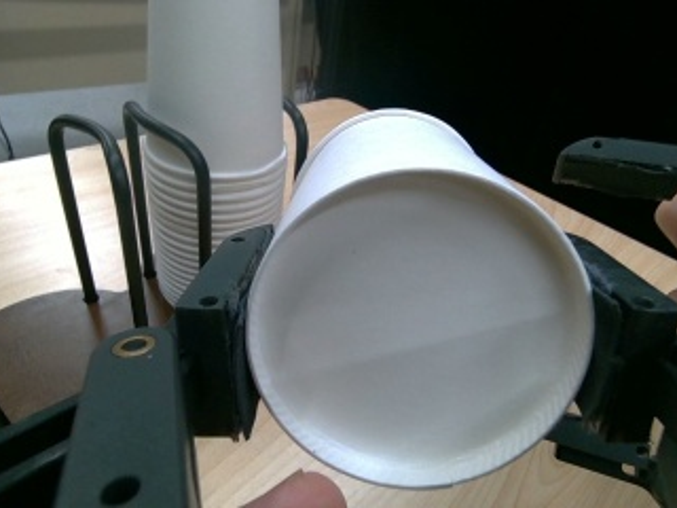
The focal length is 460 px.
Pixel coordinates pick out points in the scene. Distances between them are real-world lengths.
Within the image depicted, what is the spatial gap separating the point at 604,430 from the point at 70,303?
0.938 ft

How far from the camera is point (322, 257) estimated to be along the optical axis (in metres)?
0.076

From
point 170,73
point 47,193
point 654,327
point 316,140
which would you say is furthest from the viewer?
point 316,140

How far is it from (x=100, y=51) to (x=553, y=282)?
1656 millimetres

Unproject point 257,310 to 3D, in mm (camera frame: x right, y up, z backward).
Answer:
(-14, -10, -79)

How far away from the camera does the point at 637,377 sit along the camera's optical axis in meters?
0.072

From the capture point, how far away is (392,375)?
0.080 meters

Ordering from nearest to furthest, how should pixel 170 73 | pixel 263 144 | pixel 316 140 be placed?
1. pixel 170 73
2. pixel 263 144
3. pixel 316 140

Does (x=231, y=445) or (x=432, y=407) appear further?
(x=231, y=445)

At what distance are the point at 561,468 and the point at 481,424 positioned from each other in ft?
0.676

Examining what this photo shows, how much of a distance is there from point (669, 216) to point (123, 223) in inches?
8.65

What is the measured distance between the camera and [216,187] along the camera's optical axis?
22.5 cm

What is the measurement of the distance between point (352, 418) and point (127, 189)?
15.3 cm

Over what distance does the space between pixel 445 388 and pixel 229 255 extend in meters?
0.048

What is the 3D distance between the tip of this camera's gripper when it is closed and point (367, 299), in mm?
36

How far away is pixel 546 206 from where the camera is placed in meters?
0.488

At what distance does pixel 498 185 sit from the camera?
69 mm

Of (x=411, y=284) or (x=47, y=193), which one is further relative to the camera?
(x=47, y=193)

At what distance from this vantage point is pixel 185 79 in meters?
0.202

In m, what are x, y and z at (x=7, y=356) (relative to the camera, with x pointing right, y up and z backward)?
(-0.171, -0.053, -0.242)

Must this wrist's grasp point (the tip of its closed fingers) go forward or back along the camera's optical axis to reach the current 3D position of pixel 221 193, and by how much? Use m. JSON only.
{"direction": "forward", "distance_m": 0.115}

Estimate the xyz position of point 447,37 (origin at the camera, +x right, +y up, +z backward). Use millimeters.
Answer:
(252, 500, -1046)

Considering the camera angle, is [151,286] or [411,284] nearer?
[411,284]

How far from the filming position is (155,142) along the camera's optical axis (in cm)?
22.5

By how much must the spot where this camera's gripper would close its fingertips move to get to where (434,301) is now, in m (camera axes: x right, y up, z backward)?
(0.002, -0.001, 0.036)

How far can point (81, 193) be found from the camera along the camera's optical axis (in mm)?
389

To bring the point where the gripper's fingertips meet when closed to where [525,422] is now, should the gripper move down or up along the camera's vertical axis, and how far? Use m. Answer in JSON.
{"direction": "down", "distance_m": 0.022}
